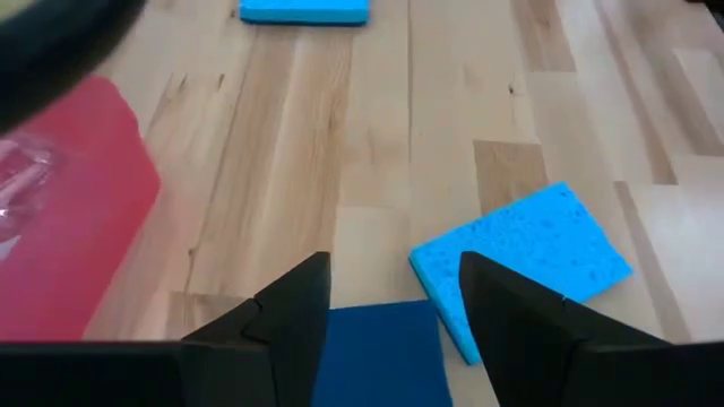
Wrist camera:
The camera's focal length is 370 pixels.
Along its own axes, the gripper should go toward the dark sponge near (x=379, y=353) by zero centimetres left and six centimetres down.
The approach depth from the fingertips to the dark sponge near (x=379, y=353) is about four centimetres.
